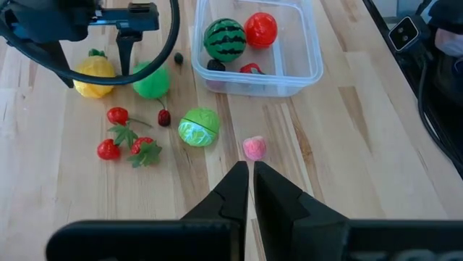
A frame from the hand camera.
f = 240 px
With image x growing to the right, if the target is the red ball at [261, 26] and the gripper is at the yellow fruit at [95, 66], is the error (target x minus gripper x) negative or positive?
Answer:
positive
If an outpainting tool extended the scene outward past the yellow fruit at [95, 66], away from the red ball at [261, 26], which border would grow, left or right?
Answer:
left
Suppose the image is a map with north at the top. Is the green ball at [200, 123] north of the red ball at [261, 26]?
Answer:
no
